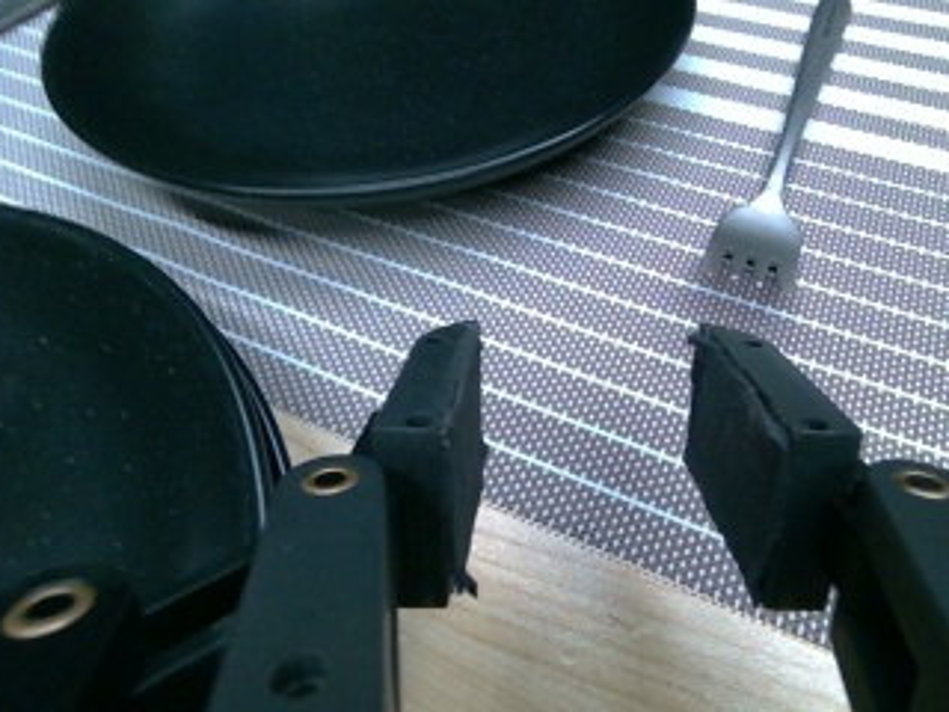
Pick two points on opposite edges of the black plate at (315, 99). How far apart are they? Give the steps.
Real span ≈ 16.4 cm
Edges: (51, 100), (633, 100)
Span in pixels = 633 - 51 = 582 px
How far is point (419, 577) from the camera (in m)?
0.076
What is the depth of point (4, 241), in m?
0.138
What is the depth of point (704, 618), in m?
0.123
